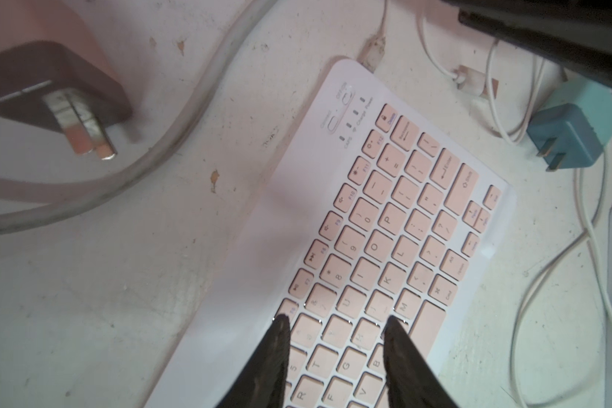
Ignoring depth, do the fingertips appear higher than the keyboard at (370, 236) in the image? No.
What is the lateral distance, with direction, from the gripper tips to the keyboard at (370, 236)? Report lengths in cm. The TCP must translate sideways to align with the keyboard at (370, 236), by 2.2 cm to the right.
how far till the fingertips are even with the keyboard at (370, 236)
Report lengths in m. Looking down the gripper's axis, the fingertips are behind the keyboard at (370, 236) by 0.057 m.
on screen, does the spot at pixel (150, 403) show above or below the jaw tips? The spot at pixel (150, 403) appears below the jaw tips in the image.
